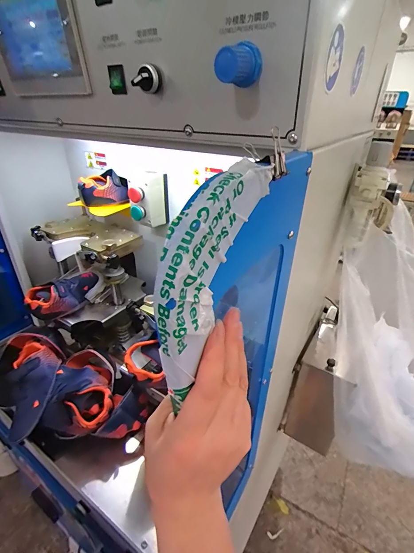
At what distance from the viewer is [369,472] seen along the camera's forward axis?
1.34 meters

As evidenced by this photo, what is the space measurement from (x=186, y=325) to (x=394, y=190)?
548 mm

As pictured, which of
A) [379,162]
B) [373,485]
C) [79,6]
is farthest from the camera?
[373,485]

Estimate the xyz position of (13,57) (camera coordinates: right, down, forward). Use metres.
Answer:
(-0.276, -0.312, 0.412)

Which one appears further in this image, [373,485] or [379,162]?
[373,485]

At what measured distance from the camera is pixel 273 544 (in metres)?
1.11

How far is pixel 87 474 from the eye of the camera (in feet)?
2.17

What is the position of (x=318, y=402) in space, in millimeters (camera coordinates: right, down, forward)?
(319, 361, 829)

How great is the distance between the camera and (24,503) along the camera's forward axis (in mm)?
1242

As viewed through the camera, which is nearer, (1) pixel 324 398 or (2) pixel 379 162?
(2) pixel 379 162

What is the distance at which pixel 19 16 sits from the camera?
387mm

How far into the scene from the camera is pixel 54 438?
2.152ft

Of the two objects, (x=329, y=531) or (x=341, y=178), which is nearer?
(x=341, y=178)

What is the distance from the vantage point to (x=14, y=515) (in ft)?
3.98

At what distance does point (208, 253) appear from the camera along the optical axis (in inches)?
7.08

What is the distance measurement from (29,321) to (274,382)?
31.84 inches

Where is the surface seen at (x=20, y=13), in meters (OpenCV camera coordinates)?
(-0.250, -0.352, 0.387)

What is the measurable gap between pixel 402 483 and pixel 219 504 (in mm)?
1529

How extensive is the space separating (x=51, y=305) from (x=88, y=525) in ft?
1.54

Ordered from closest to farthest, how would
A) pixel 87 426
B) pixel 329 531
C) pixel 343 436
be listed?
pixel 87 426
pixel 343 436
pixel 329 531

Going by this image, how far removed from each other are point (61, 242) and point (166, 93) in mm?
588

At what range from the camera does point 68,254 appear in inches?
32.14
